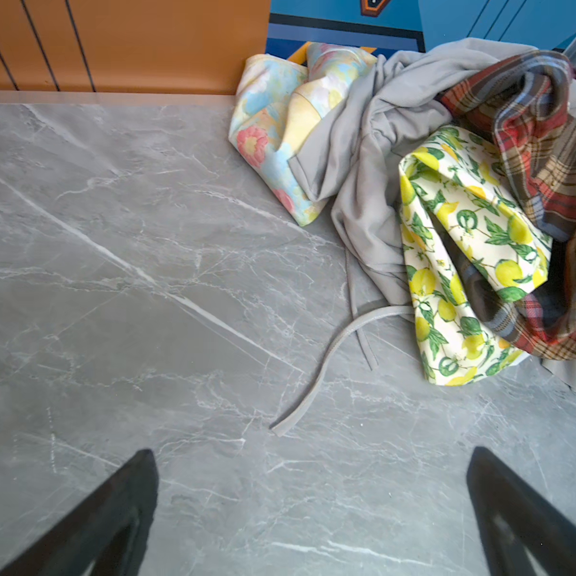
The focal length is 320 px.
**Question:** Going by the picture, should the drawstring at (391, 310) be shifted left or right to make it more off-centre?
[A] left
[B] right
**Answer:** B

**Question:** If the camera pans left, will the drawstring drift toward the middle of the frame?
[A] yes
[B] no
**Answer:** B

